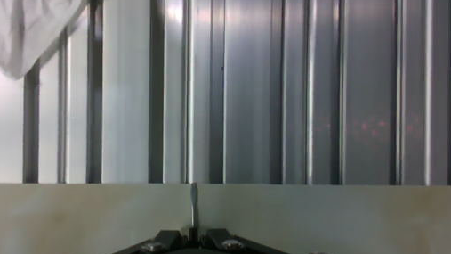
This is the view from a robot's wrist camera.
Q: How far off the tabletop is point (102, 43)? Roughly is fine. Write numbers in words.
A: zero centimetres
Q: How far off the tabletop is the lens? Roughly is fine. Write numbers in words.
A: twenty-six centimetres
